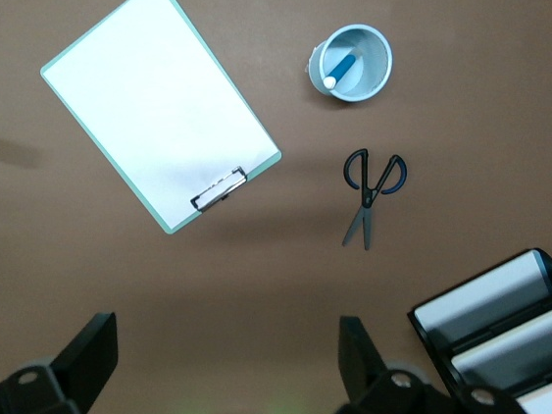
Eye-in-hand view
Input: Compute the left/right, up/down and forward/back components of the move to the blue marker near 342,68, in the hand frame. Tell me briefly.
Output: I'd say 128 mm to the right, 176 mm up and 357 mm forward.
